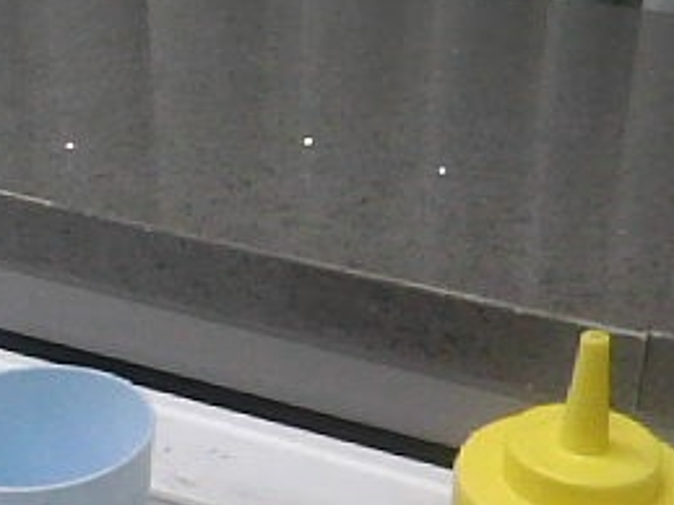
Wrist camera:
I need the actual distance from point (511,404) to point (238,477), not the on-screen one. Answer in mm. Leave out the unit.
132
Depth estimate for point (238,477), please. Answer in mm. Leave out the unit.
597
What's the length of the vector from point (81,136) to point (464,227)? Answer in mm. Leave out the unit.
241
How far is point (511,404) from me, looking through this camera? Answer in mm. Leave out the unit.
585
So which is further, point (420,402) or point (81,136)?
point (81,136)
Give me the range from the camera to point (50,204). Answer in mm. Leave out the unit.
650
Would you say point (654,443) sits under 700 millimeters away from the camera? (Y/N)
Y
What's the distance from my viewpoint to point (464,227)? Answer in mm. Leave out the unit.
647
